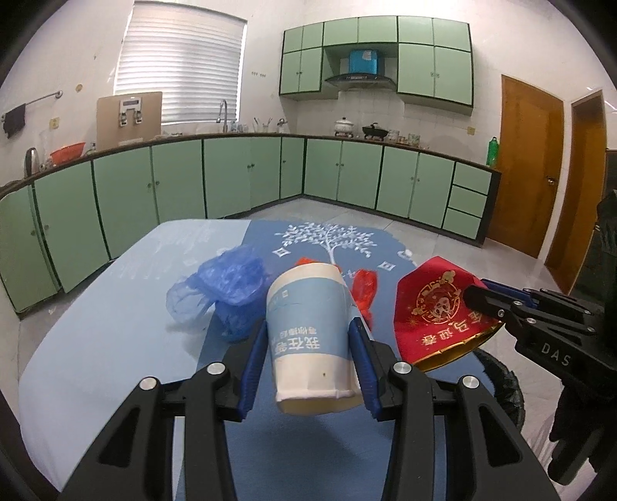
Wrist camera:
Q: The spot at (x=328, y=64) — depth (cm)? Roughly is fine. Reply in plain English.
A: From where the picture was taken, the spot at (x=328, y=64) is about 212 centimeters away.
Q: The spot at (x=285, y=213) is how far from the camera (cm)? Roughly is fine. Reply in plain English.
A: Measured from the camera, the spot at (x=285, y=213) is 226 centimeters away.
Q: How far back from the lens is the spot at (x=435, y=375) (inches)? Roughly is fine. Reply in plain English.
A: Seen from the camera, the spot at (x=435, y=375) lies at a depth of 8 inches.
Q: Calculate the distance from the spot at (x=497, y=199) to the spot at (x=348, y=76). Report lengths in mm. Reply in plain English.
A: The direct distance between the spot at (x=497, y=199) and the spot at (x=348, y=76) works out to 2115 millimeters.
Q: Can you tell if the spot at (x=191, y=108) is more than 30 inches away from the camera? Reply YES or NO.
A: YES
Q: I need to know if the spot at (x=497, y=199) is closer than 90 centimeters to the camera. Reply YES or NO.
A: NO
